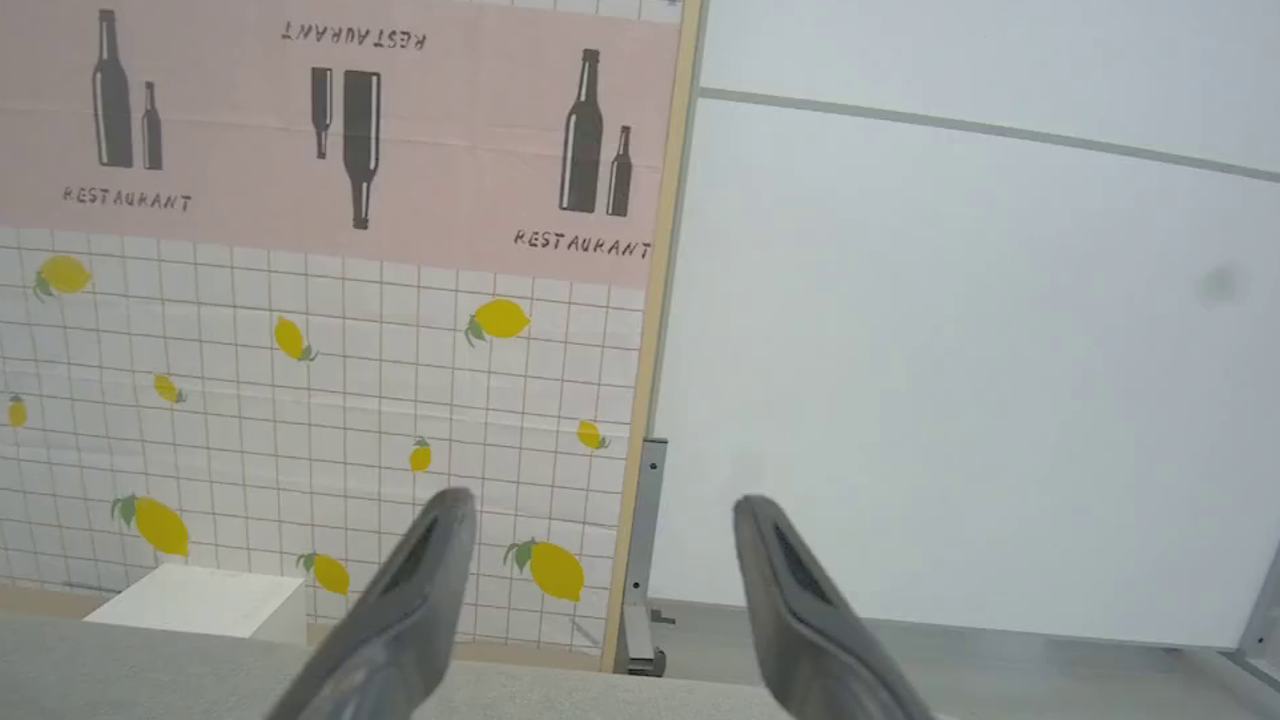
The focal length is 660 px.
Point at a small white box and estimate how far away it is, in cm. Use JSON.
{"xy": [197, 600], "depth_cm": 90.1}
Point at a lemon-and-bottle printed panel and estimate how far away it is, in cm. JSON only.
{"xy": [197, 308], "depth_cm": 87.1}
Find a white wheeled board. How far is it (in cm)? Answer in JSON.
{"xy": [994, 371], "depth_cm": 104.5}
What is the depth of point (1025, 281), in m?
1.007
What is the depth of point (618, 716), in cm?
43.1
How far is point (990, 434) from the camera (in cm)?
107.4
